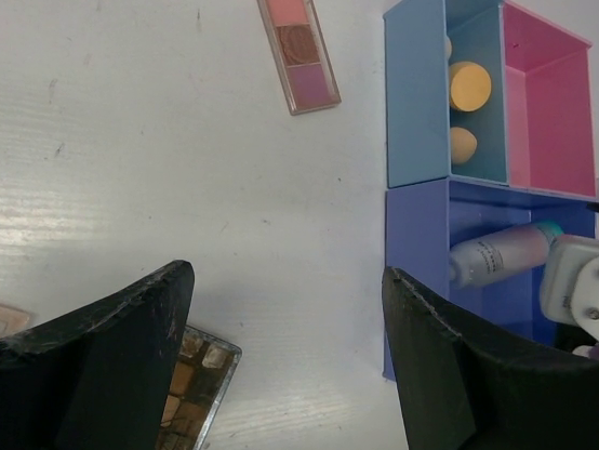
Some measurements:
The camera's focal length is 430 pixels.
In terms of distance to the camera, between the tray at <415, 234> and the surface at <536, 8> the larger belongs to the surface at <536, 8>.
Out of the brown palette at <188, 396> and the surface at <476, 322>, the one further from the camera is the brown palette at <188, 396>.
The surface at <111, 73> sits 10.7 inches from the camera.
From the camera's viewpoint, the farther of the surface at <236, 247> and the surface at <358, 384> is the surface at <358, 384>.
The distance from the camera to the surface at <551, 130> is 18.6 inches.
